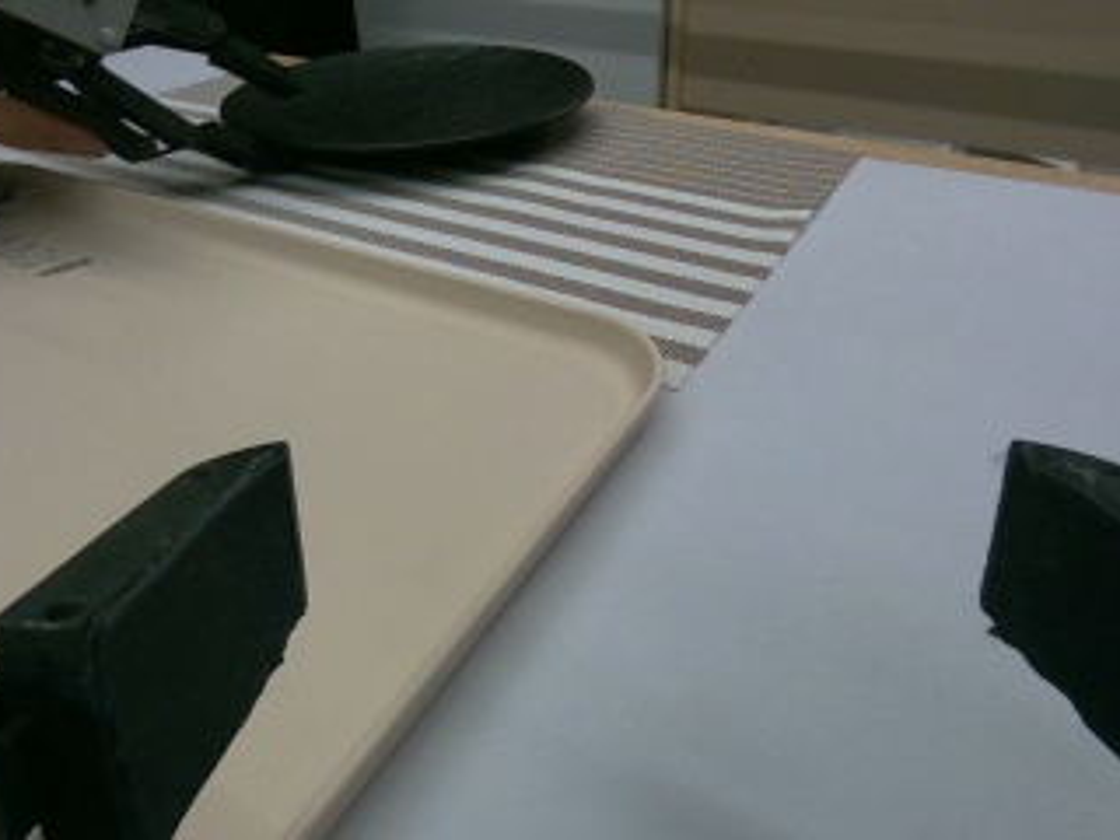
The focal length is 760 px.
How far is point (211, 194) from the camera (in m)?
0.37
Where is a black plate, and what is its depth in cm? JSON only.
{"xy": [393, 99], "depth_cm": 45.8}
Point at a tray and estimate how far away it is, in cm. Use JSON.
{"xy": [131, 334], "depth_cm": 26.4}
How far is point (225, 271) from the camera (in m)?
0.30
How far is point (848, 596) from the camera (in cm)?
17.5
